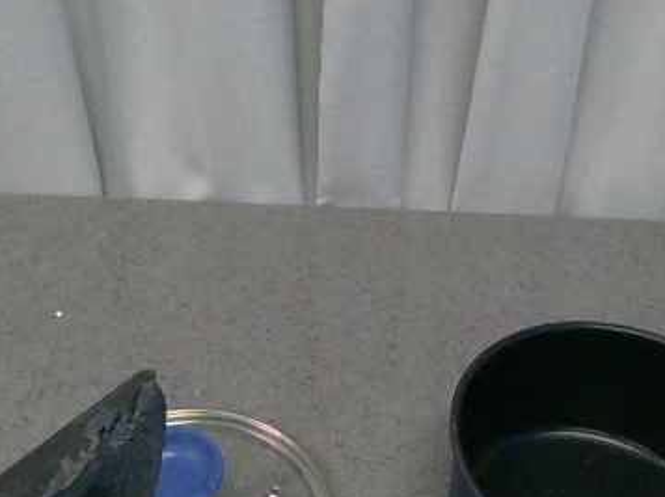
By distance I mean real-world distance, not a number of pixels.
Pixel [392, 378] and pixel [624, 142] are 31.9cm apart.
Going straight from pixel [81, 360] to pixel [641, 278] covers 44.4cm.
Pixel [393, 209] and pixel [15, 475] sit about 62.5cm from each other.
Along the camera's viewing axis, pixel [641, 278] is 61.0cm out.
